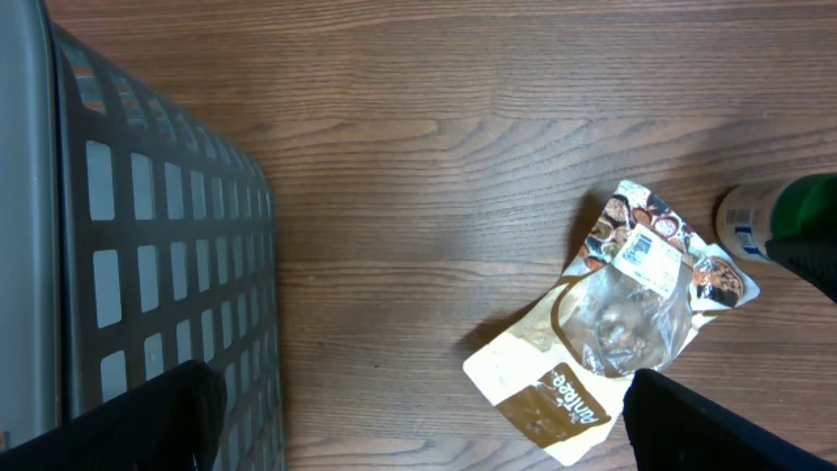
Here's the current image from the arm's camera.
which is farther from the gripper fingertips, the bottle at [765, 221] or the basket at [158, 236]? The bottle.
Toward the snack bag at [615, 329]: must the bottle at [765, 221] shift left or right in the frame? Left.
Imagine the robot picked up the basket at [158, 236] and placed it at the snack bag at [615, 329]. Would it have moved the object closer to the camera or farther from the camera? Farther.
